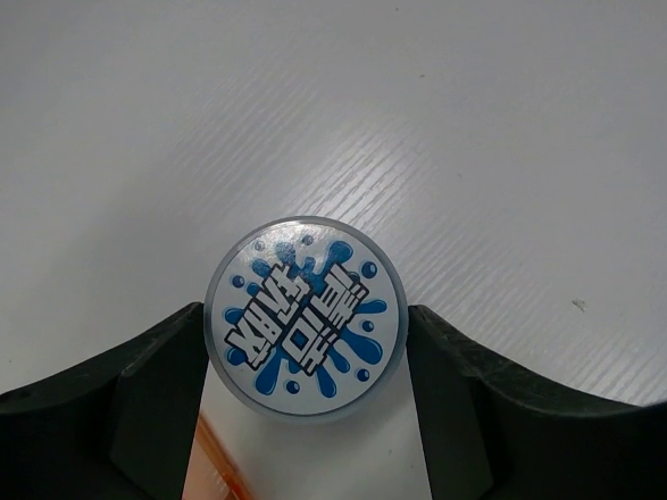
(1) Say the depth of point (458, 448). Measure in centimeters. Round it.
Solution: 9 centimeters.
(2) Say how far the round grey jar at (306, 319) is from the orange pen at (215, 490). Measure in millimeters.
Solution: 100 millimeters.
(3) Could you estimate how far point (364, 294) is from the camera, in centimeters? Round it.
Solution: 13 centimeters.
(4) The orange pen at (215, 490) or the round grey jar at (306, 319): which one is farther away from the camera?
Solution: The orange pen.
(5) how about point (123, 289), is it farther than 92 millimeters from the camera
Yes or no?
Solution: Yes.
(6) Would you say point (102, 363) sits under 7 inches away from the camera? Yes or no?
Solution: Yes.
